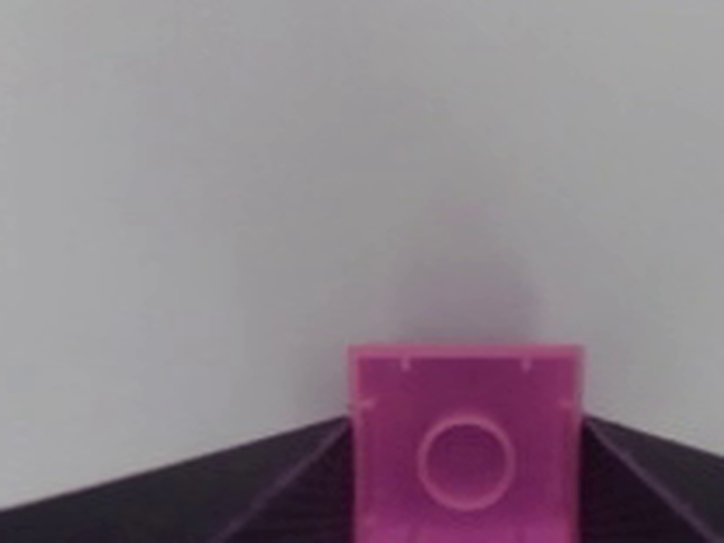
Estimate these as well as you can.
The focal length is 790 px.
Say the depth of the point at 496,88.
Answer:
12.8 centimetres.
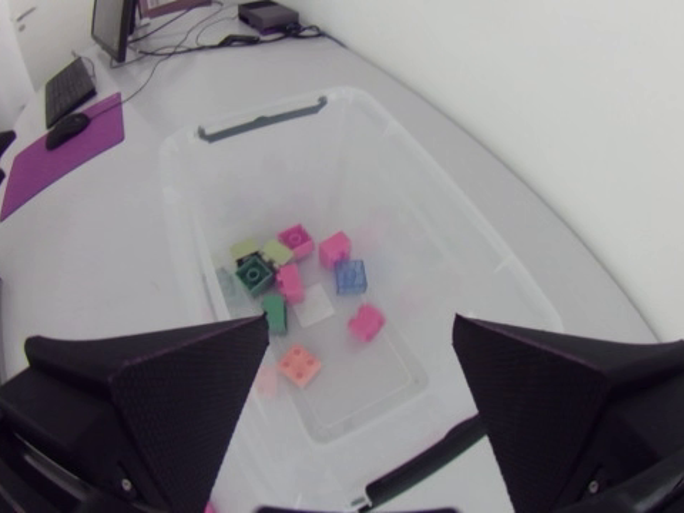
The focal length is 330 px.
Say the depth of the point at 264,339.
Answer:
10.4 centimetres.
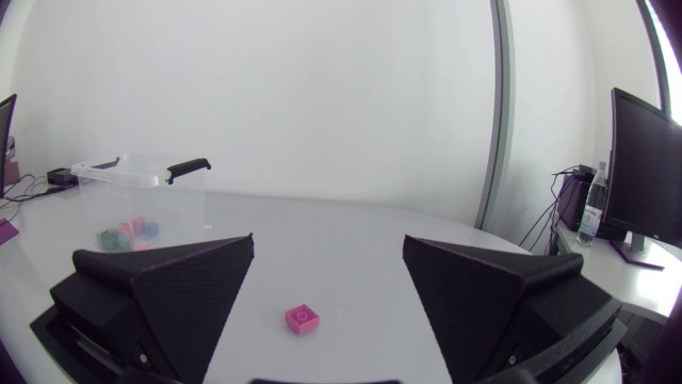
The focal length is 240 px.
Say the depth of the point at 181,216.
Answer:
36.6 centimetres.
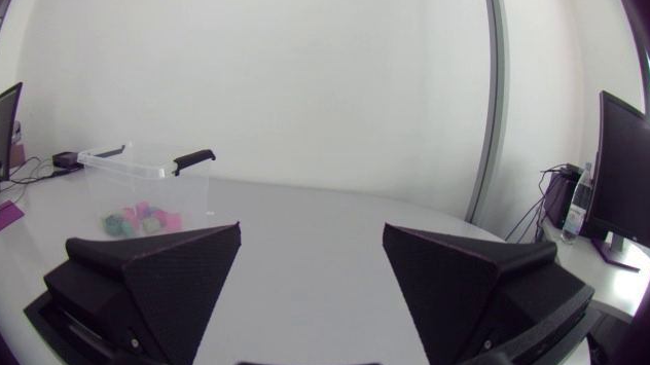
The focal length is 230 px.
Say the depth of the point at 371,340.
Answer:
25.3 centimetres.
